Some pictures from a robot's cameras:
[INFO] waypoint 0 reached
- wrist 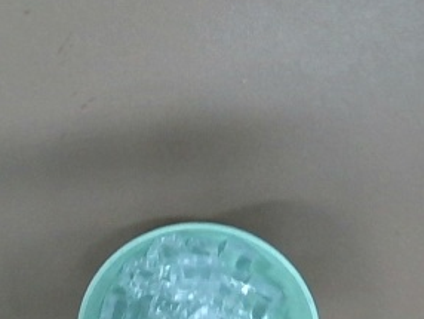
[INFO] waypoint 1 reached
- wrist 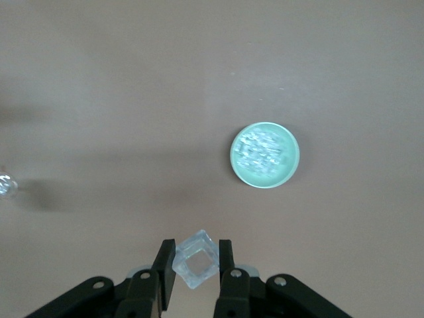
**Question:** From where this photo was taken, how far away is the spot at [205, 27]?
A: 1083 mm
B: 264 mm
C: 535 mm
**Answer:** C: 535 mm

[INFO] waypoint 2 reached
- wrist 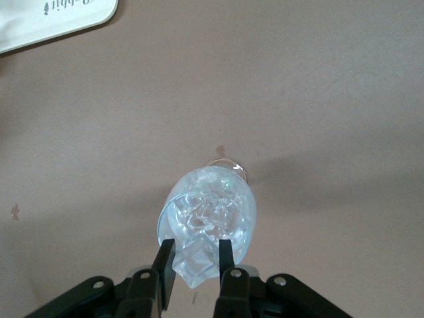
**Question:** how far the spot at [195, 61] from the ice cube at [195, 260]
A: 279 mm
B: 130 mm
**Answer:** A: 279 mm

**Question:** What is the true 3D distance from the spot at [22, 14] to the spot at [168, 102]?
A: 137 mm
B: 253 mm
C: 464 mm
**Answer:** B: 253 mm

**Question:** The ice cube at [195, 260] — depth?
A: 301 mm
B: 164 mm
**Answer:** B: 164 mm

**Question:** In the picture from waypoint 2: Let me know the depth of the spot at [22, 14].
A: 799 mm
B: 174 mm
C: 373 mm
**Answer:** C: 373 mm

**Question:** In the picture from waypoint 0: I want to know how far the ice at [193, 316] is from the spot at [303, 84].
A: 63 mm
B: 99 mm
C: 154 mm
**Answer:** C: 154 mm

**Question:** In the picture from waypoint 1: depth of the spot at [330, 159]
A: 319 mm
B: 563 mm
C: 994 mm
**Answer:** B: 563 mm

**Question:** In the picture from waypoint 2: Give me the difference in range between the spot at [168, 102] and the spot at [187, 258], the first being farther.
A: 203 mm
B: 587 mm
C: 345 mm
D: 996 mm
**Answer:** A: 203 mm

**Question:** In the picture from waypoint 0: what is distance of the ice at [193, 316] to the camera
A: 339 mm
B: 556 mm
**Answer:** A: 339 mm

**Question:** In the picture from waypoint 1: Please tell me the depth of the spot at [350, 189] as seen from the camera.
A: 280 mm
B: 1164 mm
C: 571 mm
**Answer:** C: 571 mm

